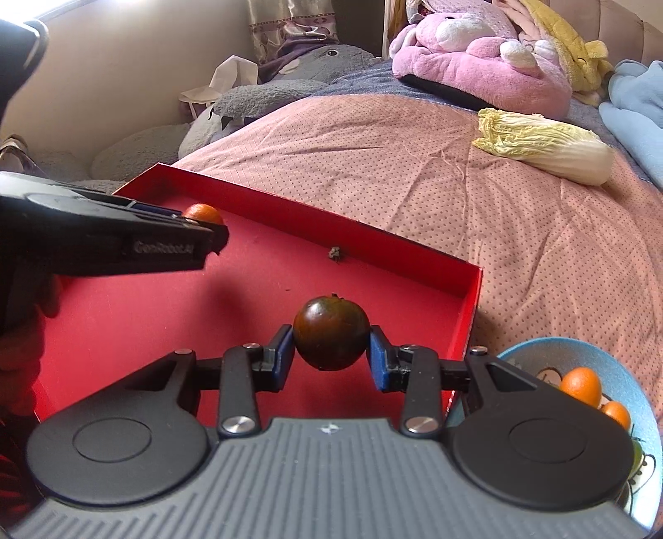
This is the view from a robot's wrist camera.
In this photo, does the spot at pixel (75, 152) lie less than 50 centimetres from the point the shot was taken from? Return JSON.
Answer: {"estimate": false}
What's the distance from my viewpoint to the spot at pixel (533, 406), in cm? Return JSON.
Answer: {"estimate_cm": 5.5}
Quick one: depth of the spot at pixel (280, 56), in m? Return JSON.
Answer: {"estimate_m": 1.136}
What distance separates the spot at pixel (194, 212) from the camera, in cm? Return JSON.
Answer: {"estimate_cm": 19.5}
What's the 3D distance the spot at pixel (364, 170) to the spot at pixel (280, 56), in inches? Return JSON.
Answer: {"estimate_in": 45.8}
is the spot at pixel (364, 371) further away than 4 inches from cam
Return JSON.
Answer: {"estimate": true}
